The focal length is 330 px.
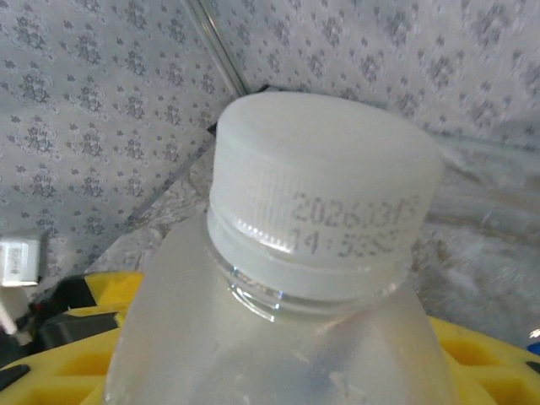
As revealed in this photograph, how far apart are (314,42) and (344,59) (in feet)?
0.212

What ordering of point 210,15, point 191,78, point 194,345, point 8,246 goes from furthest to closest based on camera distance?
point 191,78, point 210,15, point 8,246, point 194,345

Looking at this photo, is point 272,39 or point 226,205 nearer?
point 226,205

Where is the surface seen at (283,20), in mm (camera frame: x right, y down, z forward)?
(23, -327, 587)

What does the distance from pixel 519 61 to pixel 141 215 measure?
68.7 centimetres

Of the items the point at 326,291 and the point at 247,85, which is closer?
the point at 326,291

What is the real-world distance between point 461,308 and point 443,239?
0.090 meters

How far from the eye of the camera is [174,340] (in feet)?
0.211

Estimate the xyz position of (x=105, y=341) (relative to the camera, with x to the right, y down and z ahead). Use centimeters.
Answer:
(-3.7, 3.1, 7.2)

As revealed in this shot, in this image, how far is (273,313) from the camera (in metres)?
0.068

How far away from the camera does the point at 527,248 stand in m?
0.367

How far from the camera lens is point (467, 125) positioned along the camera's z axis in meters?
0.500

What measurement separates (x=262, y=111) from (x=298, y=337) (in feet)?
0.170

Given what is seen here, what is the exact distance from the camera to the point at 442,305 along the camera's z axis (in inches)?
14.40

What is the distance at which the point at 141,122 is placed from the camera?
0.698m

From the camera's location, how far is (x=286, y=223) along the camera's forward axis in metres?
0.066

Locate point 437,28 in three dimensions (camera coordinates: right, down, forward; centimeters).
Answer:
(21.6, -22.7, 42.4)

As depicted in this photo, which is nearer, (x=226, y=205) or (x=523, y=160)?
(x=226, y=205)

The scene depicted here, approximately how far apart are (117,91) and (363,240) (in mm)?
700

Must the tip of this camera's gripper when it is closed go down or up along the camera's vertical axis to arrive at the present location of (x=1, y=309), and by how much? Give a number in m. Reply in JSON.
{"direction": "down", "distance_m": 0.044}

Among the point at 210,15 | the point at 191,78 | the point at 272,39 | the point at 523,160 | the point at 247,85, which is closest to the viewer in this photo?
the point at 523,160

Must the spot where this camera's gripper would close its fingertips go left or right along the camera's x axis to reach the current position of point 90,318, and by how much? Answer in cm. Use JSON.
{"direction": "left", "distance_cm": 12.8}

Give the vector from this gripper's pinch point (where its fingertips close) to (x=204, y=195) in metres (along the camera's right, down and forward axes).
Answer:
(-0.135, -0.051, 0.570)

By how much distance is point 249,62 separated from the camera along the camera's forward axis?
751mm

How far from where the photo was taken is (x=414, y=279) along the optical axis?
0.395m

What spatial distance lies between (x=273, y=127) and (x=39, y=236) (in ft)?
0.883

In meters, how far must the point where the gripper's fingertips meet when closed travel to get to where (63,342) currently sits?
0.206
